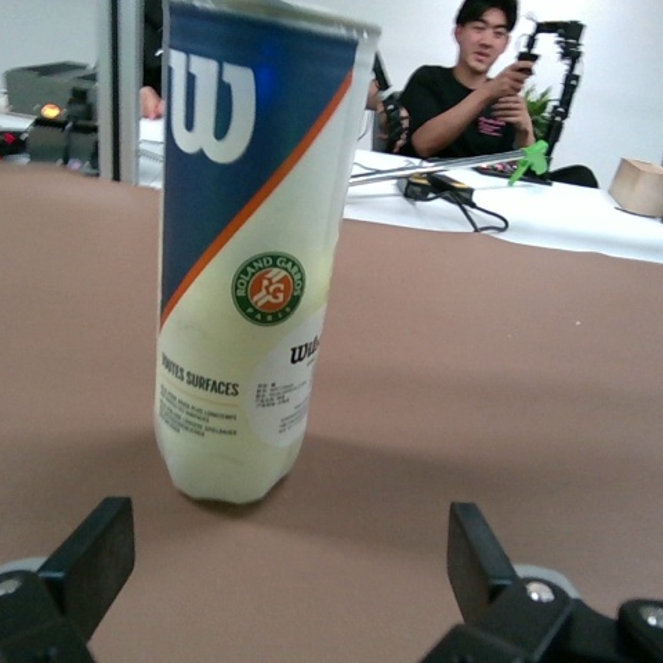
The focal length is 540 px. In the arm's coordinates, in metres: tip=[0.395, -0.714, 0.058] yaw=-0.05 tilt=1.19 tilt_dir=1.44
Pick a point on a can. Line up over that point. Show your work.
Can: pixel (268, 79)
Spot straight below the gripper: (267, 662)
Gap right in the image ≈ -0.028 m
Gap up in the image ≈ 0.066 m
Image right, in the arm's axes = (cos(yaw), sin(yaw)) = (cos(-0.05), sin(-0.05)) = (0.999, -0.050)
Image up, in the arm's axes = (-sin(yaw), cos(yaw)) = (0.050, 0.999)
Move = gap right * image right + gap up * image up = -0.028 * (0.999, -0.050) + 0.066 * (0.050, 0.999) = (-0.025, 0.067) m
Goal = tip + move = (0.395, -0.714) + (-0.025, 0.067) = (0.370, -0.647) m
Distance to move = sqrt((-0.025)^2 + 0.067^2) = 0.072 m
Lined up to begin with (within 0.02 m)? 0.072 >= 0.02, so no
